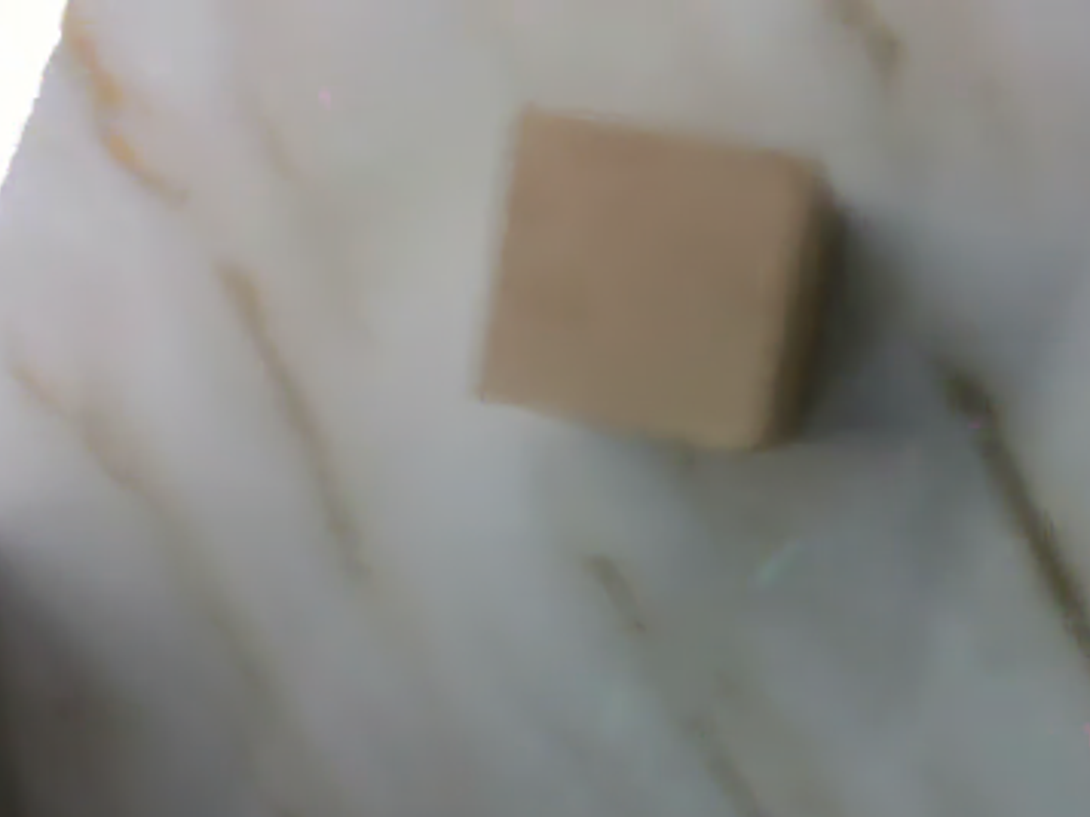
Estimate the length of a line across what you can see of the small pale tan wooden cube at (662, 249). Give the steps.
Physical size ≈ 5.6 cm
Edges: (633, 428), (681, 138)
Size in the image = √((681 − 633)² + (428 − 138)²) = 294 px
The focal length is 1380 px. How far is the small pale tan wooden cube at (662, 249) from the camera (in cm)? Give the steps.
Depth = focal length × physical size ÷ size in the image = 1380 × 5.6 ÷ 294 = 26.3 cm
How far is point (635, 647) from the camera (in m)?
0.34
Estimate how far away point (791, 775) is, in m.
0.33
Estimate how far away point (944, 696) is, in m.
0.33
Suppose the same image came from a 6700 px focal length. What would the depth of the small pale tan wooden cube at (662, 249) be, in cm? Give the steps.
Depth = focal length × physical size ÷ size in the image = 6700 × 5.6 ÷ 294 = 127.6 cm
